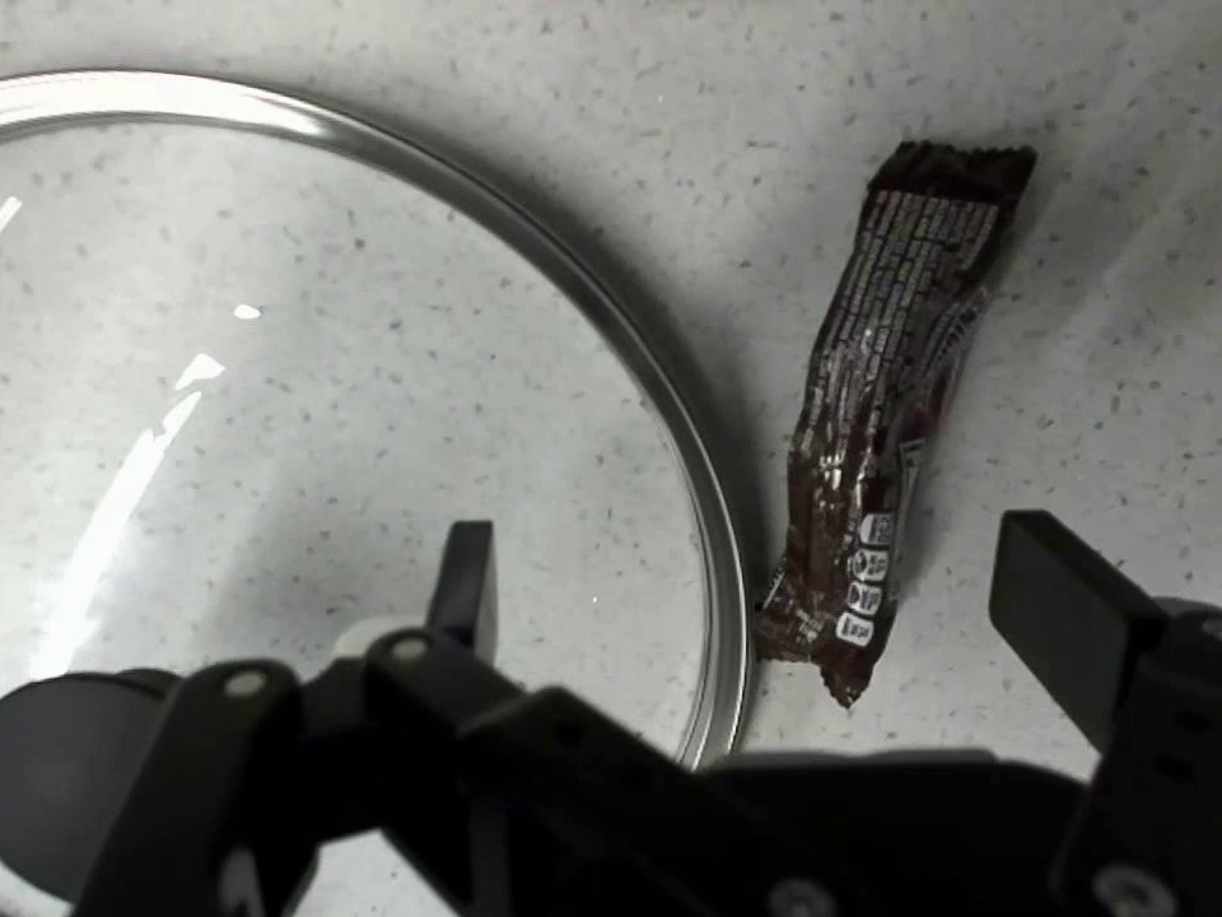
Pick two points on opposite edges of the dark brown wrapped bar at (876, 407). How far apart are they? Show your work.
Physical span ~ 12.0 cm
Opposite edges: (798, 661), (957, 147)
Span in the image = sqrt((957 - 798)**2 + (661 - 147)**2) = 538 px
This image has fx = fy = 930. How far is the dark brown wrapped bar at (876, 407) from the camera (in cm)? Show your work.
Distance = focal length * physical span / span in the image = 930 * 12.0 / 538 = 20.7 cm
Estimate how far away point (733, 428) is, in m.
0.23
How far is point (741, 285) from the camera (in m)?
0.22
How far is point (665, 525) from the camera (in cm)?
23.9
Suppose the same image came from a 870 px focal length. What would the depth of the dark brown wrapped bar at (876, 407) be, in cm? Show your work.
Distance = focal length * physical span / span in the image = 870 * 12.0 / 538 = 19.4 cm
